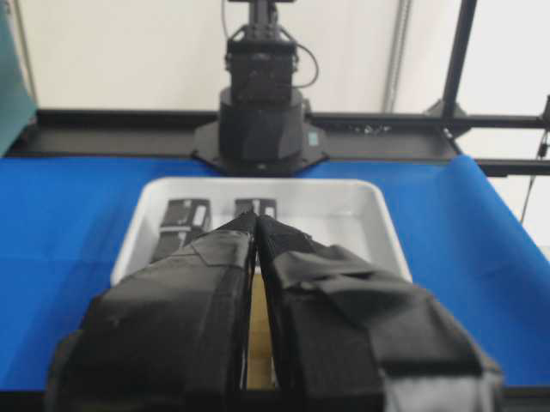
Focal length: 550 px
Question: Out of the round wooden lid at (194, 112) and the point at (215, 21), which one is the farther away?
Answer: The camera can't see the round wooden lid from here.

